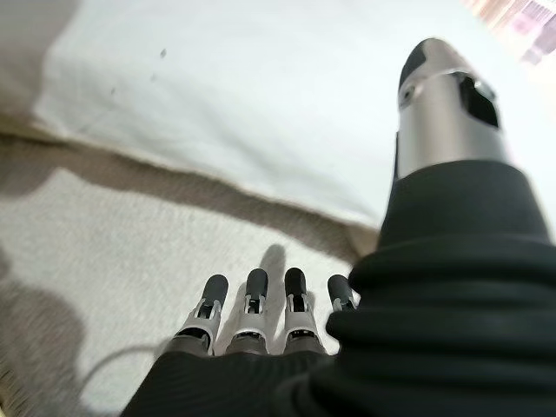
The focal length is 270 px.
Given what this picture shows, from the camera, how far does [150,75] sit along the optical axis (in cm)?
16.3

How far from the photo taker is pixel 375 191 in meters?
0.159

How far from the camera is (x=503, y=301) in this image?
4.5 cm

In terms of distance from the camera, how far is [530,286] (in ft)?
0.151

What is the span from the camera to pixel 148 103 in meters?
0.167

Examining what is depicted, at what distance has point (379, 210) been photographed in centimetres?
15.7

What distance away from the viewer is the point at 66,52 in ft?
0.532
